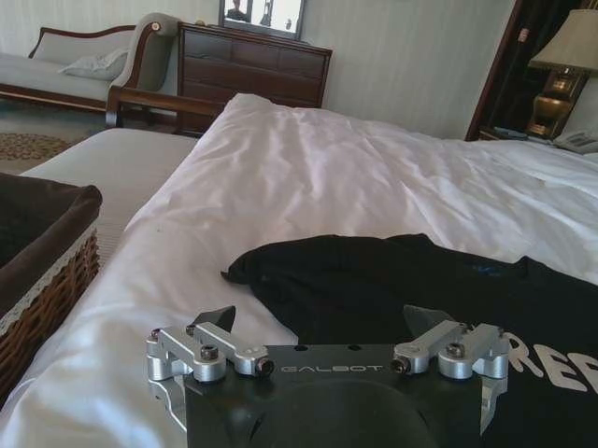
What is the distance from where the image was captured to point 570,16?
2103 mm

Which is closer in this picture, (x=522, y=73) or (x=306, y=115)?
(x=306, y=115)

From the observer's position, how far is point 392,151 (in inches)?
44.38

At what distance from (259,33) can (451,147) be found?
2041mm

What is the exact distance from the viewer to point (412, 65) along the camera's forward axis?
3.295 metres

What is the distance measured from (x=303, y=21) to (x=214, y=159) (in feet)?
9.343

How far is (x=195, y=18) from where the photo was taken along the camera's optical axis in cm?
300.2

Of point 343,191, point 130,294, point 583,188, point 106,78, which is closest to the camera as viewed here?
point 130,294

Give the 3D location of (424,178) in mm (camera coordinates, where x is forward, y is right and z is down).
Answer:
(905, 307, -123)

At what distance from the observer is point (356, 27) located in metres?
3.126

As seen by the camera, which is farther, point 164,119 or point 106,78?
point 164,119

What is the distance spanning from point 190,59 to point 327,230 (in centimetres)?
265.1

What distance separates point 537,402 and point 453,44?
3.607 metres

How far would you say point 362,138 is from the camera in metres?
1.172

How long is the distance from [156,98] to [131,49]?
1282 millimetres

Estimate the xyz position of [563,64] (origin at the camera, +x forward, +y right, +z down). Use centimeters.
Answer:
(207.5, 149.9, -93.2)

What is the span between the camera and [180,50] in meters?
2.699

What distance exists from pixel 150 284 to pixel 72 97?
2818 mm

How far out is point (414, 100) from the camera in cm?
342.9

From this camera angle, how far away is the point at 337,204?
645 mm

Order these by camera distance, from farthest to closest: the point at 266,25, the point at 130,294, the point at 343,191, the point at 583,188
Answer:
the point at 266,25, the point at 583,188, the point at 343,191, the point at 130,294

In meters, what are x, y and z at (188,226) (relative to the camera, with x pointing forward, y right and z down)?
(0.433, -0.131, -0.003)

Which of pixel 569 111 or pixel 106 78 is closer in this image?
pixel 569 111
